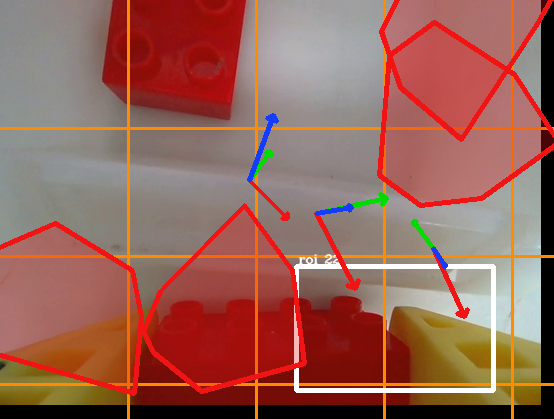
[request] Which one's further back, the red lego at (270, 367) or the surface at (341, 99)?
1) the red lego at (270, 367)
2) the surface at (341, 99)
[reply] 2
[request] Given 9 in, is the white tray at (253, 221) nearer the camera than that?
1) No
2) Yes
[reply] 2
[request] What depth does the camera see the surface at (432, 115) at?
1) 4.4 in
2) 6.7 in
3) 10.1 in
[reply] 1
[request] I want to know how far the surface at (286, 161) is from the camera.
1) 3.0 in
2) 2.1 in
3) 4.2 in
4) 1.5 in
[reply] 3
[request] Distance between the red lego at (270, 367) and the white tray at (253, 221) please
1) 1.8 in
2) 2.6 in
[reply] 1
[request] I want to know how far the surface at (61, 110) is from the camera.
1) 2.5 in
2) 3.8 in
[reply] 2
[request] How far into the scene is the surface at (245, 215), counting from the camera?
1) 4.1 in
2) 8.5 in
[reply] 1
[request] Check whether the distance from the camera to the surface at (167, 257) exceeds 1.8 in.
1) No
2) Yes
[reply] 2
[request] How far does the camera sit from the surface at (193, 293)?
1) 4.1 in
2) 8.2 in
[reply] 1
